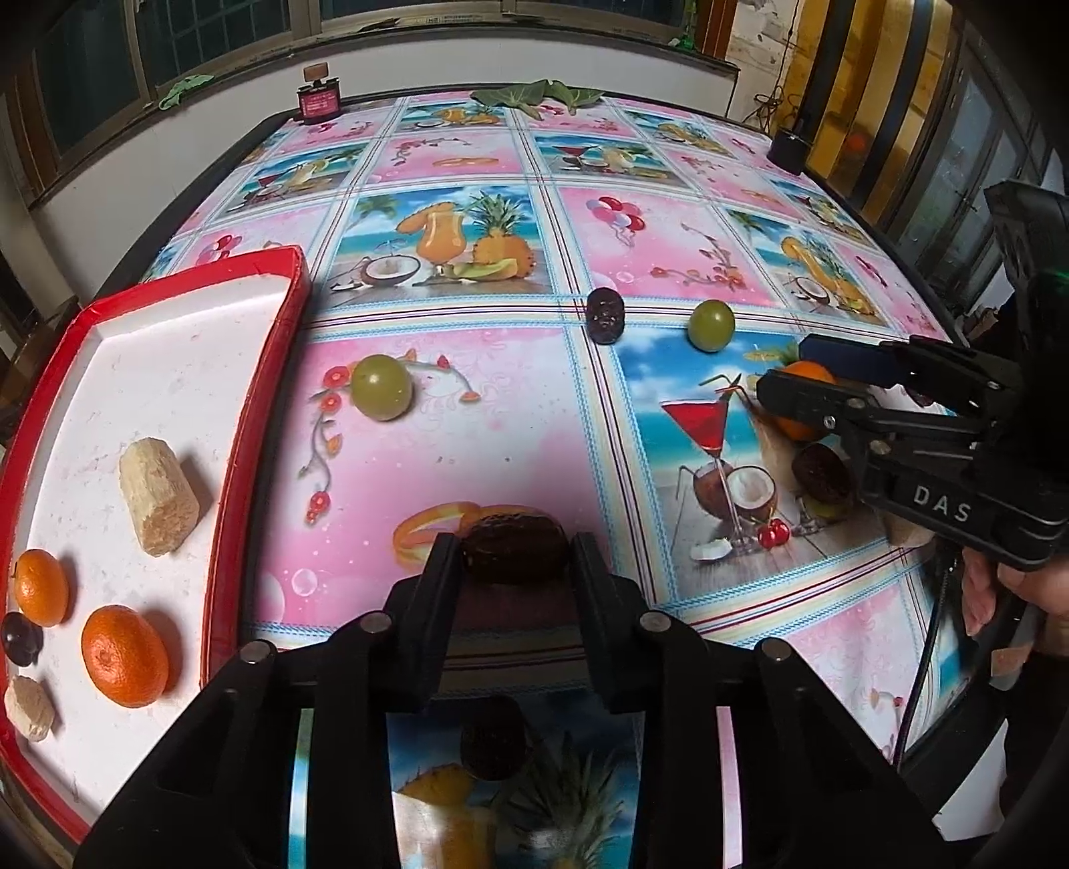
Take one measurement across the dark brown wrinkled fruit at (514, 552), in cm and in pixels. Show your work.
Physical span ≈ 2.1 cm
Edge pixels: (514, 513), (514, 583)
Span in pixels = 583 - 513 = 70 px
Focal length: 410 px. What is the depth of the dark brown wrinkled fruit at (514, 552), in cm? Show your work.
Distance = focal length · physical span / span in pixels = 410 · 2.1 / 70 = 12.3 cm
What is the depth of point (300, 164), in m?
0.30
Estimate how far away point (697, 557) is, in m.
0.13
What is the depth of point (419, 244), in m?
0.22
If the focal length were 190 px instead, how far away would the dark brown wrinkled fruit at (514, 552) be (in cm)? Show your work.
Distance = focal length · physical span / span in pixels = 190 · 2.1 / 70 = 5.7 cm
